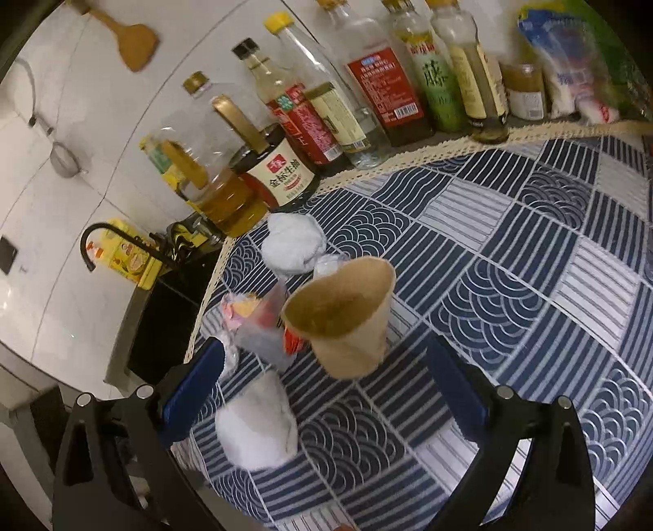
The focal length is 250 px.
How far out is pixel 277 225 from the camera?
285 millimetres

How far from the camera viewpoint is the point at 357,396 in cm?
18.1

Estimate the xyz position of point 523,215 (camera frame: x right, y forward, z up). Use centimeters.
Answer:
(18.0, 16.8, 4.9)

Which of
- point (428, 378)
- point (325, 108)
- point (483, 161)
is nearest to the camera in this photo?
point (428, 378)

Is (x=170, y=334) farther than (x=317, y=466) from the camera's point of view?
Yes

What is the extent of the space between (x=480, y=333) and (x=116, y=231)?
0.790 metres

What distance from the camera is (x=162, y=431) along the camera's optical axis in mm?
56

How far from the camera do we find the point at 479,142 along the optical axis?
236 millimetres

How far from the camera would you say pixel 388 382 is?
17.3 centimetres

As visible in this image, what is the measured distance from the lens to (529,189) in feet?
0.570

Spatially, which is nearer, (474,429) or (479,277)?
(474,429)

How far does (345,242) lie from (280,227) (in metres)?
0.076

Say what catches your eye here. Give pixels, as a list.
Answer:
- brown paper cup (347, 322)
- tissue wad (256, 425)

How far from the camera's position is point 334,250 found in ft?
0.927

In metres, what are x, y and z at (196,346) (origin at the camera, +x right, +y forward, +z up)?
(-0.190, 0.331, -0.114)

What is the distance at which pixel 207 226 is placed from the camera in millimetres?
475

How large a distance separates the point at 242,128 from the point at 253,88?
91 mm

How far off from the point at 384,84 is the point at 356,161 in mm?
116
